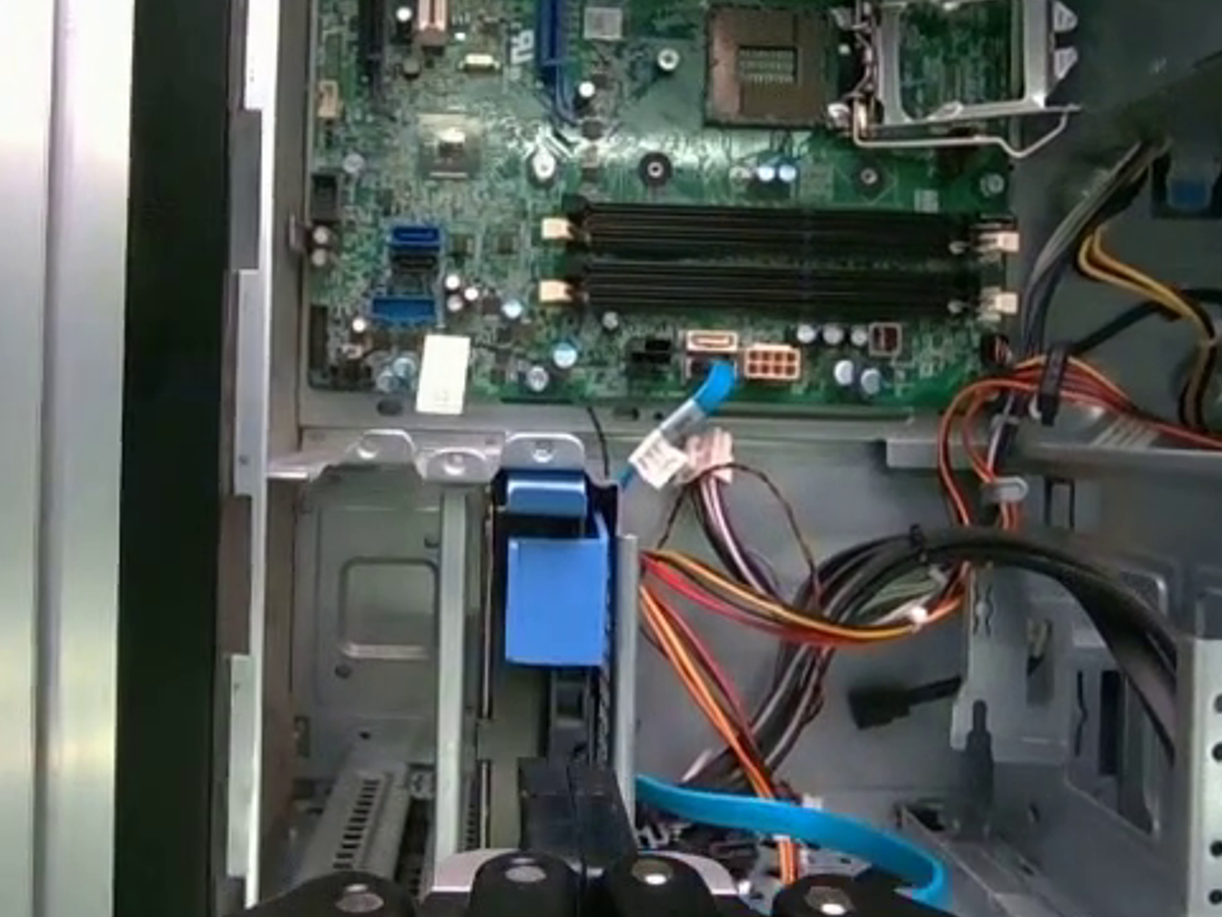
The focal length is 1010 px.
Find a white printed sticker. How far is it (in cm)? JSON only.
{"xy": [445, 356], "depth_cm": 29.2}
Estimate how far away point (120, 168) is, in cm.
37.0
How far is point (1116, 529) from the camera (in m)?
0.287
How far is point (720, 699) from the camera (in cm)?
29.5
